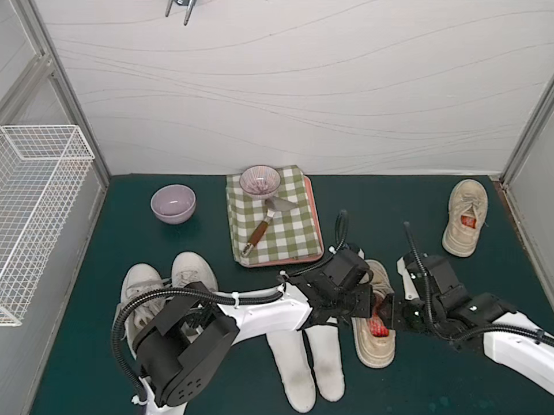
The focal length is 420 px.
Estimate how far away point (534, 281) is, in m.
1.04
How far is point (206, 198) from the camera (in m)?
1.14
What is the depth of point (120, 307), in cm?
89.3
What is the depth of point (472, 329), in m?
0.58
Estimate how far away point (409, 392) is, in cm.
84.9
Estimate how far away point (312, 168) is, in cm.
124.1
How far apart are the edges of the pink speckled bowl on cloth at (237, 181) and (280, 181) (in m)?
0.12
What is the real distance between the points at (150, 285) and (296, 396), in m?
0.39
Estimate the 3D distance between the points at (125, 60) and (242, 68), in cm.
27.0
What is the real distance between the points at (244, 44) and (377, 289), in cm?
62.3
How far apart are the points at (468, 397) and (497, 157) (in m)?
0.68
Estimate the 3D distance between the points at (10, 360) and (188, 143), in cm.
64.9
